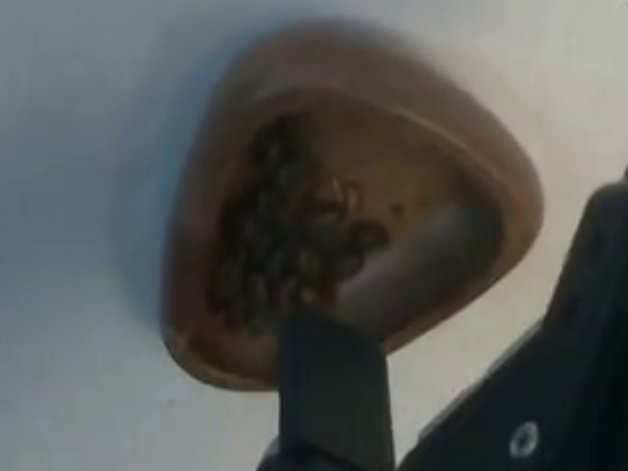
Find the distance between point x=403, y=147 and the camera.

301 millimeters

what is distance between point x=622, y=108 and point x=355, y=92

64 millimeters

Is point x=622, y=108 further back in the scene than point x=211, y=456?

Nope

